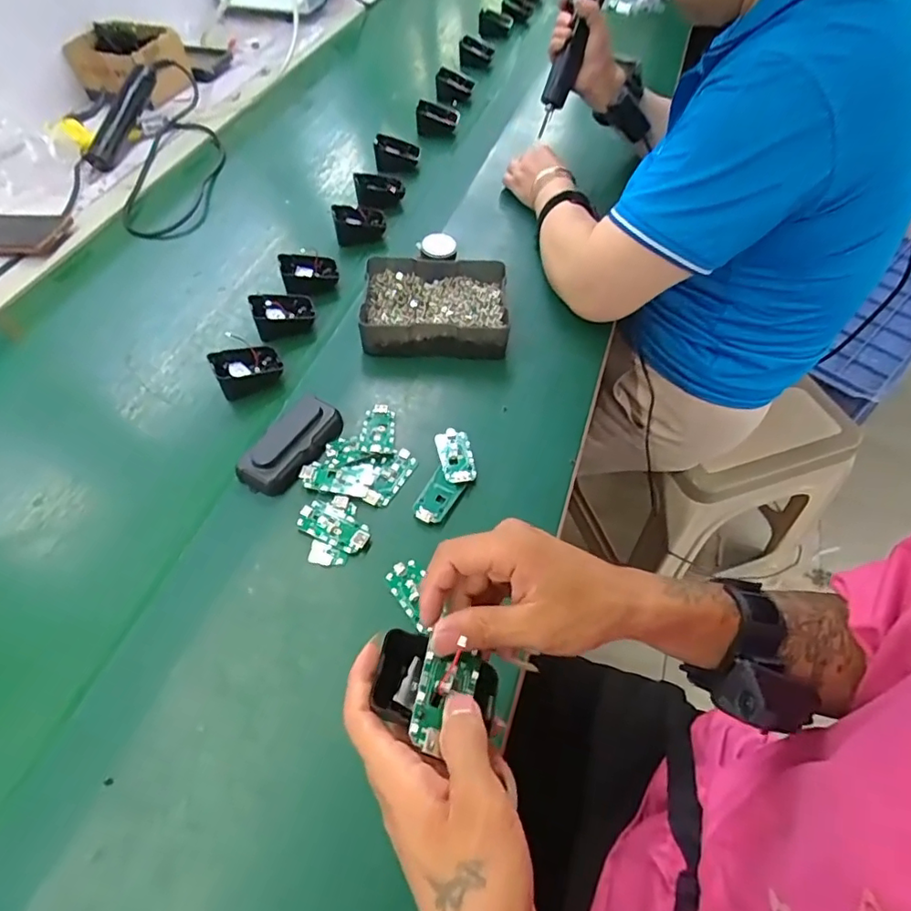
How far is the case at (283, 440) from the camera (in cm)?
51.8
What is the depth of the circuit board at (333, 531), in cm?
47.8
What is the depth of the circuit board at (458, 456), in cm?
52.6
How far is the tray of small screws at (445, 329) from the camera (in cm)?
62.0
